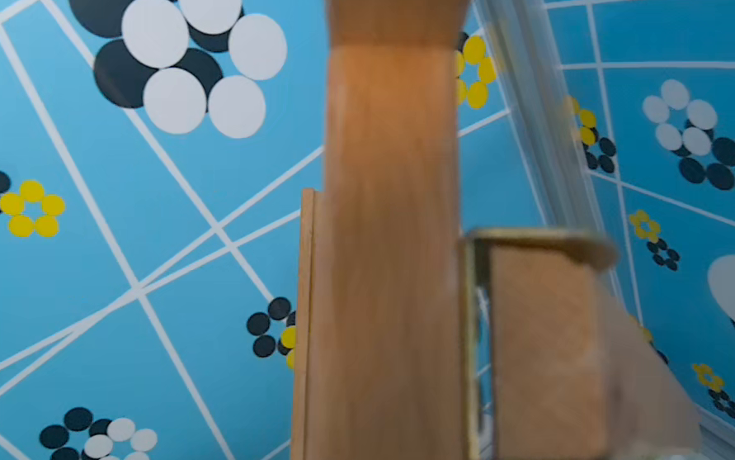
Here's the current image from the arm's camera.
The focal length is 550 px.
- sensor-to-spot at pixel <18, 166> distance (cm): 36
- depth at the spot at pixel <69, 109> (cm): 36
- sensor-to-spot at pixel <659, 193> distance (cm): 45
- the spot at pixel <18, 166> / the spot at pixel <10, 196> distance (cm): 2
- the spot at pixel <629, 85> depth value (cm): 42
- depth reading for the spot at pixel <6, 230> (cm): 36
